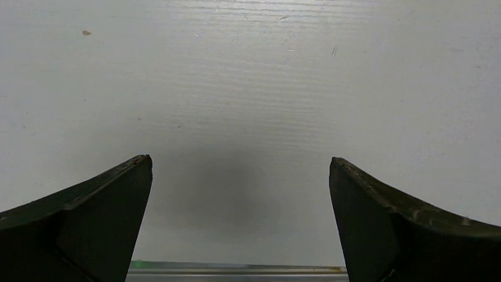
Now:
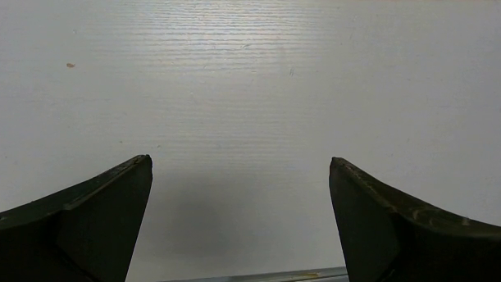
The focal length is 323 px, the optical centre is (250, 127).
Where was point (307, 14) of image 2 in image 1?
out of view
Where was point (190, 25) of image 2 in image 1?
out of view
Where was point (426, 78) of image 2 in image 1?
out of view
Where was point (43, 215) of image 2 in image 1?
on the gripper
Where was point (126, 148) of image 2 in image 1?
[145, 126]
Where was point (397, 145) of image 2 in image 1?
[450, 143]
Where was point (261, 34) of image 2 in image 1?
[302, 4]
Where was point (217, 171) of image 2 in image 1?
[241, 157]
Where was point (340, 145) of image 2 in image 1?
[382, 139]
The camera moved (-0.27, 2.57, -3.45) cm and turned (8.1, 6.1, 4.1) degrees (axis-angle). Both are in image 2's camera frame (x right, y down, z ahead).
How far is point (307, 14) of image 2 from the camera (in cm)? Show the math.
Same point in image 1: out of view, so can't triangulate
Depth ≈ 30.7 cm
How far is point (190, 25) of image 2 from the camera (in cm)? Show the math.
Same point in image 1: out of view, so can't triangulate
Depth ≈ 29.3 cm
